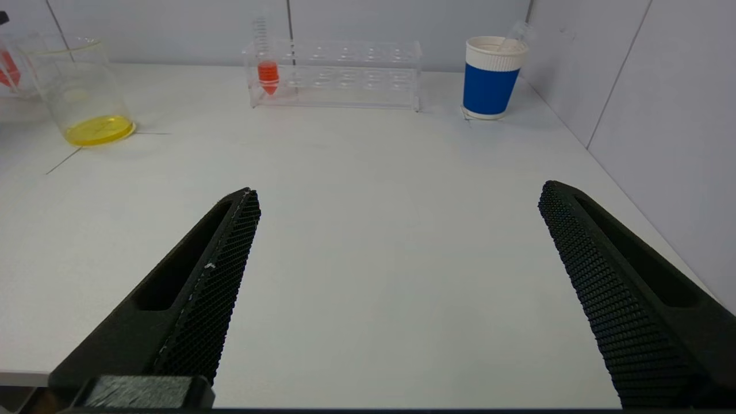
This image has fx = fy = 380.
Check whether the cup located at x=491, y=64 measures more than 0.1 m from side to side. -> no
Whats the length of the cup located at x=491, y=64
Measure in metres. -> 0.110 m
